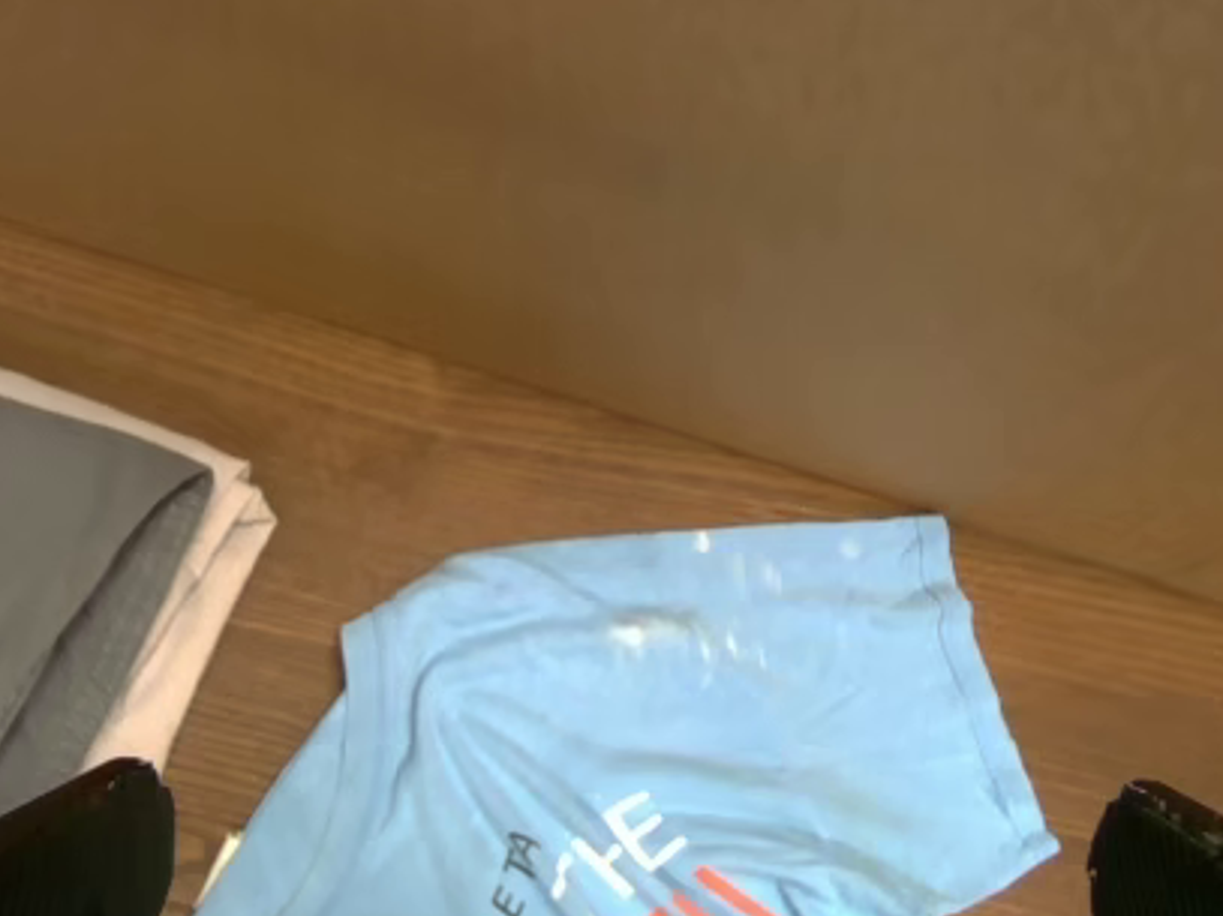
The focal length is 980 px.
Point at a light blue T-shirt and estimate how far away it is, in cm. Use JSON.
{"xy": [653, 788], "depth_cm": 44.9}
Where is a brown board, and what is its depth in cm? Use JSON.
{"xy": [1062, 226], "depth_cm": 34.9}
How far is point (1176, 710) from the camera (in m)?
0.549
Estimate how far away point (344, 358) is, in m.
0.507
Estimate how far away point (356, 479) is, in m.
0.480
